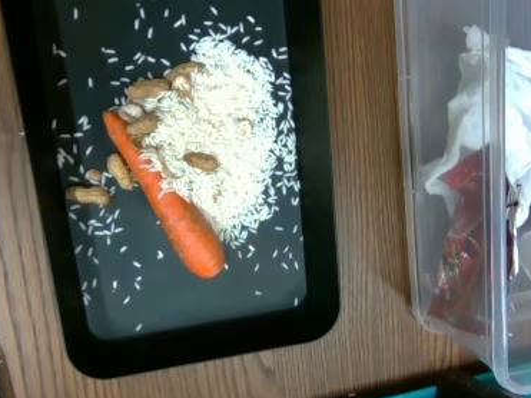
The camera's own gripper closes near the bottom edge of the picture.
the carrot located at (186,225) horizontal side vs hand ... Left
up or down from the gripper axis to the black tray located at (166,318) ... Down
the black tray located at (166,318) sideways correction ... Left by 35 mm
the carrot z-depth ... 309 mm
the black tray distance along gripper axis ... 208 mm
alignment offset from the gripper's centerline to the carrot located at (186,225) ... Left by 18 mm, down by 64 mm
